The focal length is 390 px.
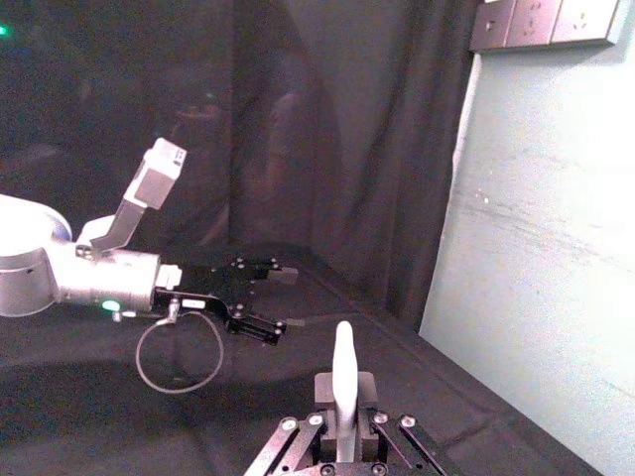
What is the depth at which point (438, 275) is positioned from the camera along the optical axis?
963 mm

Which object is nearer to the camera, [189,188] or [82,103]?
[82,103]

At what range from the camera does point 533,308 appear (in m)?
0.759

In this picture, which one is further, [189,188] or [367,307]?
[189,188]

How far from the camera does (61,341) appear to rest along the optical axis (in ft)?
1.566

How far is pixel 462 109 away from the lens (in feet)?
2.826

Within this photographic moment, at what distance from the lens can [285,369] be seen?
1.581 ft

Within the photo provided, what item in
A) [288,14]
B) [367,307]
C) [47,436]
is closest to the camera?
[47,436]

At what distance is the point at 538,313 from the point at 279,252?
1.777 ft

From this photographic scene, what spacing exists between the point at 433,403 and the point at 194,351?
298 millimetres

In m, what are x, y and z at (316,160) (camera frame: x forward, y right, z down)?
(0.880, -0.002, -0.177)

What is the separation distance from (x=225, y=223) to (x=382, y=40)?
0.513 m

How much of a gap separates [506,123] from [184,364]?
745mm

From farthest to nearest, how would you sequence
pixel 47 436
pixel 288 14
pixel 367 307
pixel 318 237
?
pixel 318 237
pixel 288 14
pixel 367 307
pixel 47 436

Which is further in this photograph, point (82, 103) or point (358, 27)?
point (358, 27)

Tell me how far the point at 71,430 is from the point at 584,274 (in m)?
0.774

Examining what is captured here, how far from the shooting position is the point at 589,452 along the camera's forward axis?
2.238ft

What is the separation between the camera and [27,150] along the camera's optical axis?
68.8 centimetres

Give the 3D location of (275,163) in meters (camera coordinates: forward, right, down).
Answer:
(0.861, -0.091, -0.167)

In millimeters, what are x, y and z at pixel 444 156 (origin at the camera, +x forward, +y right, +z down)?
(874, 287, -186)

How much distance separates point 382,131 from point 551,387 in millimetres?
617

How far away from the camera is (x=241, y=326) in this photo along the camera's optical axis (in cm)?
39.0

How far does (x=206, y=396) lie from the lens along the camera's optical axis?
1.387ft
